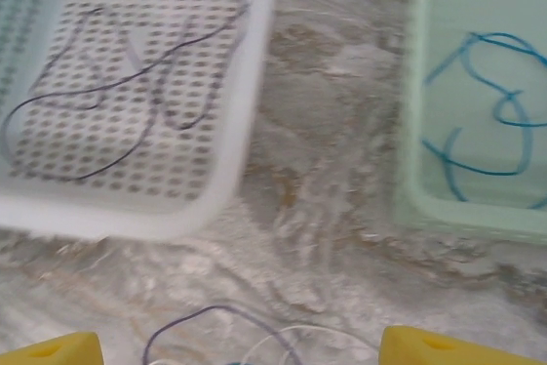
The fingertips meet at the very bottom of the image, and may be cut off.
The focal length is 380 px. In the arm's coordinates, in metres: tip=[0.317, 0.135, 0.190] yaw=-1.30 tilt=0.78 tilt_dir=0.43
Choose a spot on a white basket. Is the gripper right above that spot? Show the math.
White basket: at (177, 181)
Spot straight below the gripper: (281, 338)
Offset right in the picture ≈ -0.072 m
Offset up in the picture ≈ 0.115 m
Picture right, in the arm's axes = (cos(yaw), sin(yaw)) = (cos(-1.30), sin(-1.30)) = (0.267, -0.964)
Picture up, in the arm's axes = (-sin(yaw), cos(yaw)) = (0.964, 0.267)
Move = offset right · picture right + offset up · picture up = -0.072 · (0.267, -0.964) + 0.115 · (0.964, 0.267) = (0.092, 0.100) m
New position = tip + move = (0.317, 0.135) + (0.092, 0.100) = (0.409, 0.235) m
Distance to move = √(0.092² + 0.100²) = 0.136 m
Lined up (within 0.02 m)? 0.136 ≥ 0.02, so no
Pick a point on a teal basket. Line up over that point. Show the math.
Teal basket: at (456, 2)
Spot straight below the gripper: (281, 338)
Offset right in the picture ≈ 0.154 m
Offset up in the picture ≈ 0.250 m
Picture right, in the arm's axes = (cos(yaw), sin(yaw)) = (cos(-1.30), sin(-1.30)) = (0.267, -0.964)
Picture up, in the arm's axes = (-sin(yaw), cos(yaw)) = (0.964, 0.267)
Move = offset right · picture right + offset up · picture up = 0.154 · (0.267, -0.964) + 0.250 · (0.964, 0.267) = (0.282, -0.082) m
New position = tip + move = (0.317, 0.135) + (0.282, -0.082) = (0.599, 0.053) m
Distance to move = √(0.282² + (-0.082)²) = 0.294 m
Lined up already (within 0.02 m)? 0.294 ≥ 0.02, so no
